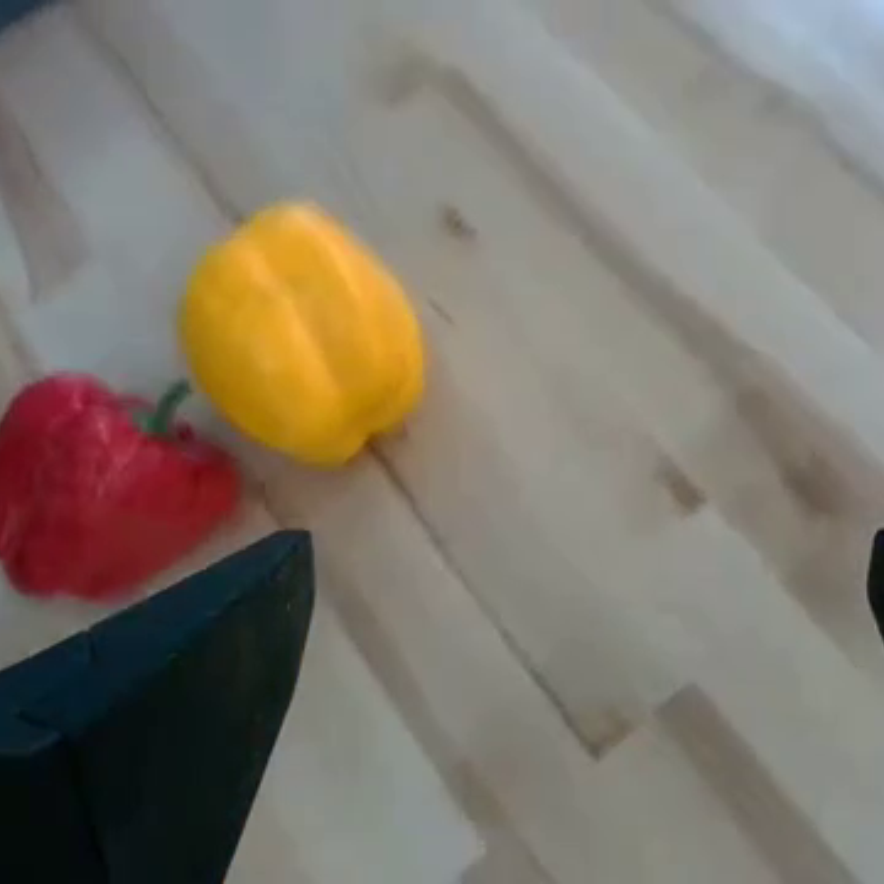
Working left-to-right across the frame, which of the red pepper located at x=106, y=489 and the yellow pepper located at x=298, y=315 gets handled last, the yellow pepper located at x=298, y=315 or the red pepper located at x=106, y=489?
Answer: The yellow pepper
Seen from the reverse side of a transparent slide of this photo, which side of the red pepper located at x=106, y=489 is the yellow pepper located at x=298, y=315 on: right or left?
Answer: Left
